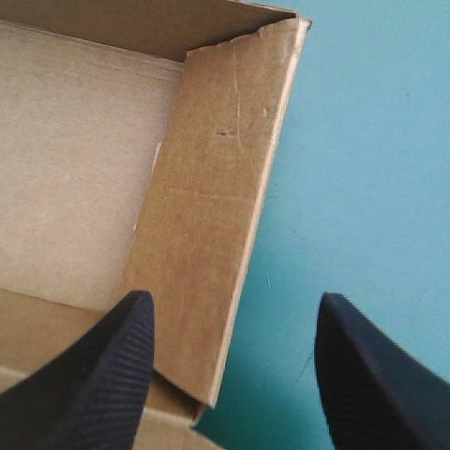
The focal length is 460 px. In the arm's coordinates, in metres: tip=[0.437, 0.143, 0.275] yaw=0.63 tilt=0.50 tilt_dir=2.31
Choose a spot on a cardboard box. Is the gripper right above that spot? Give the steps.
Cardboard box: pixel (104, 131)
Spot straight below the gripper: (242, 301)
Error right in the image ≈ -0.100 m
Error up in the image ≈ 0.106 m
Image right, in the arm's axes = (cos(yaw), sin(yaw)) = (cos(0.63), sin(0.63)) = (0.808, 0.589)
Image up, in the arm's axes = (-sin(yaw), cos(yaw)) = (-0.589, 0.808)
Move = error right × image right + error up × image up = -0.100 × (0.808, 0.589) + 0.106 × (-0.589, 0.808) = (-0.143, 0.027) m
Target = tip + move = (0.437, 0.143) + (-0.143, 0.027) = (0.294, 0.170) m
Length of the move = √((-0.143)² + 0.027²) = 0.146 m
Lined up (within 0.02 m)? 0.146 ≥ 0.02, so no
